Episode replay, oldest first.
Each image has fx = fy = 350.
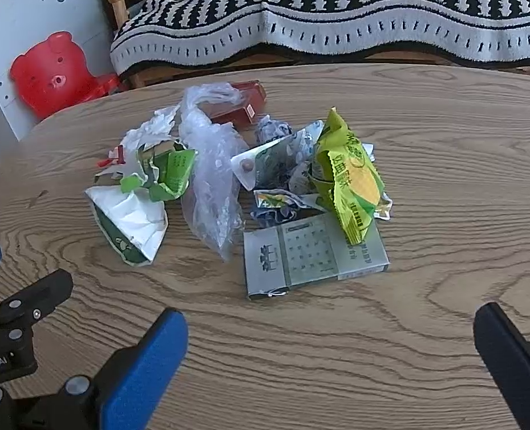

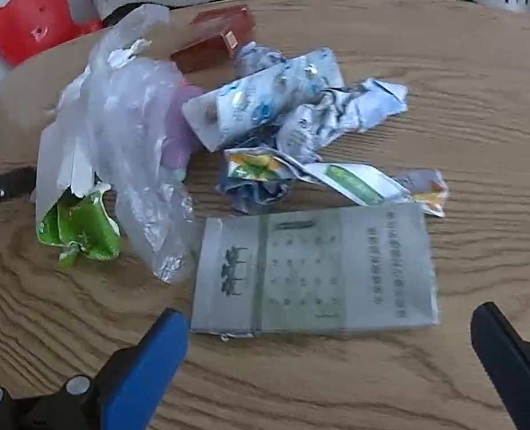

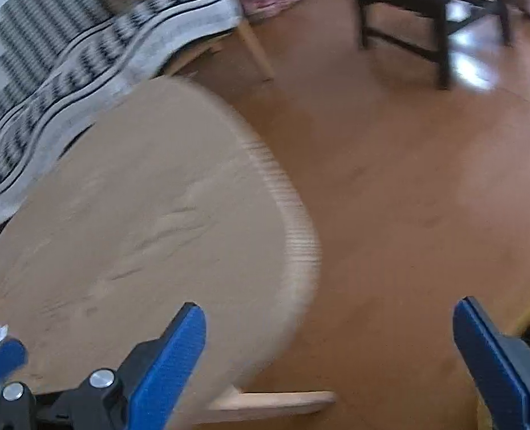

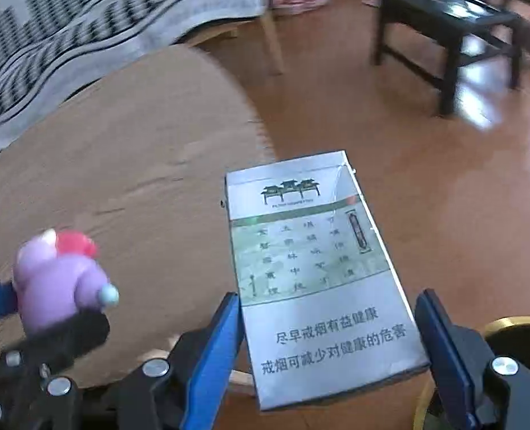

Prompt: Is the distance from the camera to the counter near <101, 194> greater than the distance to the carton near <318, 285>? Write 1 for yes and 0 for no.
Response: 1

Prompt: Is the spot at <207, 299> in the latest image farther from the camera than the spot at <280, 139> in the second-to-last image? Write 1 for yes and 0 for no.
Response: 0

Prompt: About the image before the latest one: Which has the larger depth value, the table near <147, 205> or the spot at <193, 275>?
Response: The table near <147, 205>.

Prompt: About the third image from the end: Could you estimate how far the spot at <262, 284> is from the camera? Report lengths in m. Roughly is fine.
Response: 0.15 meters.

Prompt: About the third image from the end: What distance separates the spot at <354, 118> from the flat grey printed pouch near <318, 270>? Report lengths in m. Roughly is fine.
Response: 0.09 meters.

